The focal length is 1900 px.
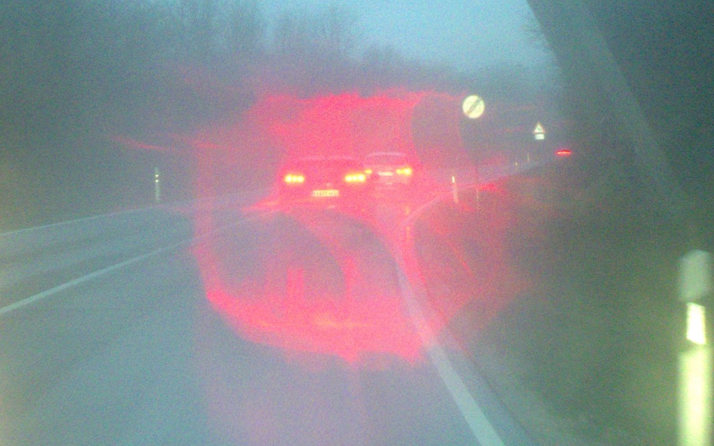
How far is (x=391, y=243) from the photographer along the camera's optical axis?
112 feet

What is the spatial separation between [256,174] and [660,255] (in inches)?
995

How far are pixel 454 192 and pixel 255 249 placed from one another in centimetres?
1438

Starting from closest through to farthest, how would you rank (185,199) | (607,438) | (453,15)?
(607,438), (453,15), (185,199)

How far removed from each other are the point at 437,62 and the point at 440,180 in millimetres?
2913

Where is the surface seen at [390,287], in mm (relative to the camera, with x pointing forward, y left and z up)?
(33907, -596, -1139)

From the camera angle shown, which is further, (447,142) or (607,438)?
(447,142)

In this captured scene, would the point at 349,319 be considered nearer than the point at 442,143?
Yes

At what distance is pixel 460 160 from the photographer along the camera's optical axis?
4761 cm

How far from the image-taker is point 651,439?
417 inches

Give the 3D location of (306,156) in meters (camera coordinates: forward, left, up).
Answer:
(34.18, 0.90, 1.19)

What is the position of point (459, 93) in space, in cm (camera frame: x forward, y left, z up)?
(4754, -256, 323)

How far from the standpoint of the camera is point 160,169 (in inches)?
2309

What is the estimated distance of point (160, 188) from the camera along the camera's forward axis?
5856 cm

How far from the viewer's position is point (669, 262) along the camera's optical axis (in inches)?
353

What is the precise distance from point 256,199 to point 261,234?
2.07 ft

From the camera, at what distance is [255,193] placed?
34.1 m

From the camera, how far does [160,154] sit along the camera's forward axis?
58.6 meters

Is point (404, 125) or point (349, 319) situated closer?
point (349, 319)

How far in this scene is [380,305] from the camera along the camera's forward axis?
34.2 metres

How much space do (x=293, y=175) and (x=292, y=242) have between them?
1208mm

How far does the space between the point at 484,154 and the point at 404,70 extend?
9.49 feet

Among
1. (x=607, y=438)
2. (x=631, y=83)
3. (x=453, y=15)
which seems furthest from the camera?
(x=453, y=15)
